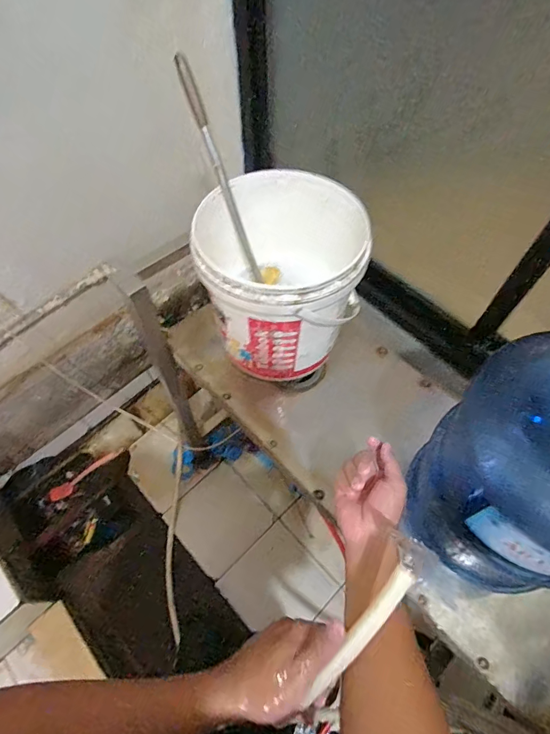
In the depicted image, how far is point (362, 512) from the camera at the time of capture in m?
0.48

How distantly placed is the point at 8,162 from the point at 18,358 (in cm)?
52.0

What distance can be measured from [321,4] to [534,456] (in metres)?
0.81

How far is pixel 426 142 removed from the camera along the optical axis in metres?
0.70

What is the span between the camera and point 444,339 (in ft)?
2.78

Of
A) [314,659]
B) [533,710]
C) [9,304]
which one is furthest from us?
[9,304]

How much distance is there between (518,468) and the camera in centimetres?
59.2

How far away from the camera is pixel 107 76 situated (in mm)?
912

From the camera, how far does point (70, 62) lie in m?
0.86

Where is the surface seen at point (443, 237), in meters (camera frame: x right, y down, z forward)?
(0.323, -0.249, 0.775)

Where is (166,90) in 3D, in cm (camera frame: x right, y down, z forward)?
(-27.2, -69.1, 101.2)

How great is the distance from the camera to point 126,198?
3.702 ft

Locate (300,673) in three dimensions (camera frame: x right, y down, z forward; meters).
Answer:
(0.023, 0.279, 0.369)

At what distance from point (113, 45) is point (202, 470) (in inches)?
48.00

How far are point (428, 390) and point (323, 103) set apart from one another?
24.60 inches

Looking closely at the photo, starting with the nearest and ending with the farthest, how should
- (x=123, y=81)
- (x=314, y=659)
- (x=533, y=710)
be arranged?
(x=314, y=659), (x=533, y=710), (x=123, y=81)

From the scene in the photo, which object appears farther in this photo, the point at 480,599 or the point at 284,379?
the point at 284,379

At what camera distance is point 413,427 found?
2.955 ft

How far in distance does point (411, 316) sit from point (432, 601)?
53.9cm

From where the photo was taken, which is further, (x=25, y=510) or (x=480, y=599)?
(x=25, y=510)

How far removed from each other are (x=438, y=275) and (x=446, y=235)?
84mm

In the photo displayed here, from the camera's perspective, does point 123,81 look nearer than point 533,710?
No

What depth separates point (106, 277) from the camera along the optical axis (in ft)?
3.98
